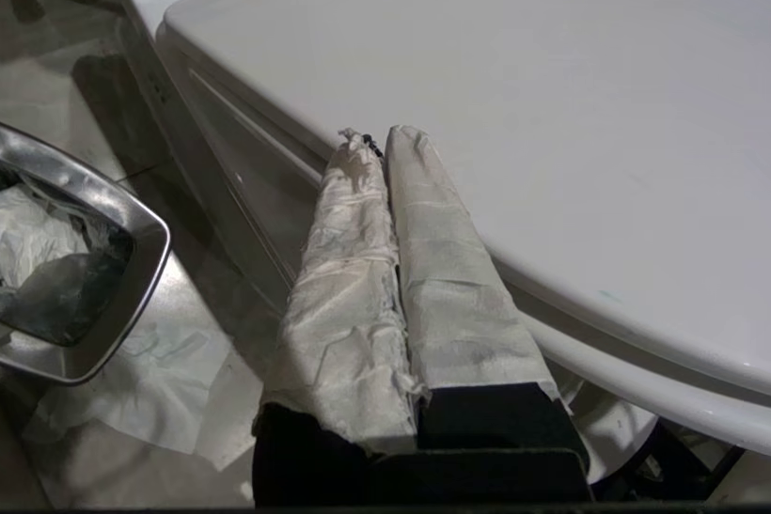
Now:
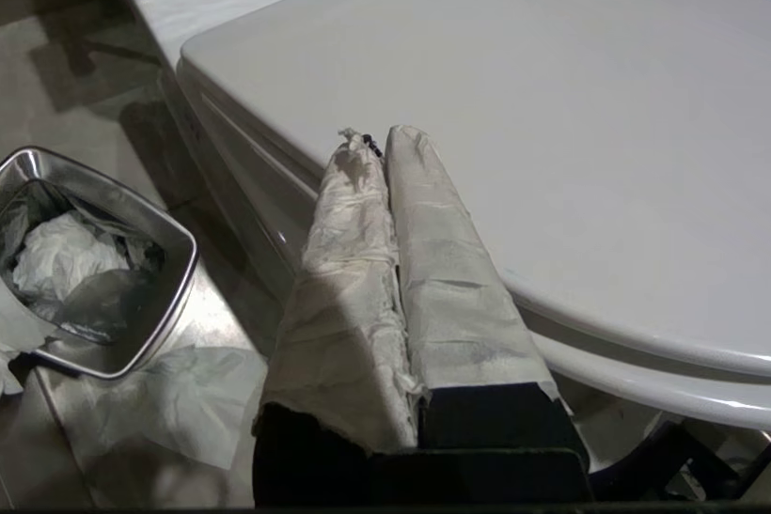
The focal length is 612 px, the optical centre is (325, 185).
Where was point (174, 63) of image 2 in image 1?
[153, 27]
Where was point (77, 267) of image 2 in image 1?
[28, 247]
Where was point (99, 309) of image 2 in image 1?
[57, 302]
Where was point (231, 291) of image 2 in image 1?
[196, 268]
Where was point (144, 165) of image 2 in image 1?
[100, 127]
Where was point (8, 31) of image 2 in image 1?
out of view
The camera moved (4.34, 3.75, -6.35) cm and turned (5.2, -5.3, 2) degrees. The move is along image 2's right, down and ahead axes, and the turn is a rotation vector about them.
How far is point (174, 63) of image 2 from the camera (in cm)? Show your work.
Same point in image 1: (153, 27)
Lens distortion: small
Corrected for the turn = (153, 27) rotated by (-5.2, 5.3, -2) degrees = (211, 93)
Disparity in x = 211 − 174 = 37 px
Pixels from centre = 211 − 325 = -114 px
Depth = (focal length × move right − pixels from centre × move ahead) ÷ disparity = (612 × 4.34 − (-114) × (-6.35)) ÷ 37 = (2656.08 − 723.9) ÷ 37 = 1932.18 ÷ 37 = 52.2 cm
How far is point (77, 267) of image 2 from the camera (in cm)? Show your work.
Same point in image 1: (28, 247)
Lens distortion: small
Corrected for the turn = (28, 247) rotated by (-5.2, 5.3, -2) degrees = (95, 309)
Disparity in y = 309 − 267 = 42 px
Pixels from centre = 309 − 185 = 124 px
Depth = (focal length × move down − pixels from centre × move ahead) ÷ disparity = (612 × 3.75 − 124 × (-6.35)) ÷ 42 = (2295 − (-787.4)) ÷ 42 = 3082.4 ÷ 42 = 73.4 cm
